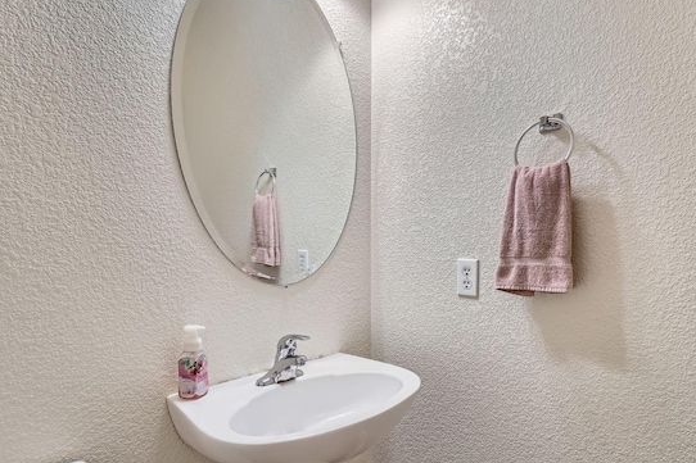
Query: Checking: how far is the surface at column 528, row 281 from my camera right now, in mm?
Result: 1402 mm
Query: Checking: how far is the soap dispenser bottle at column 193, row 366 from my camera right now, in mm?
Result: 1321 mm
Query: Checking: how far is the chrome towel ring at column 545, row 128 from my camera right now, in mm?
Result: 1438 mm
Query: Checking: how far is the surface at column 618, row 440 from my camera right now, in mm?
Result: 1340 mm
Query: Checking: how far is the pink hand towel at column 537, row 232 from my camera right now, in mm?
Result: 1394 mm
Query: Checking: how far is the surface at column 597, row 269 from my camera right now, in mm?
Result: 1368 mm
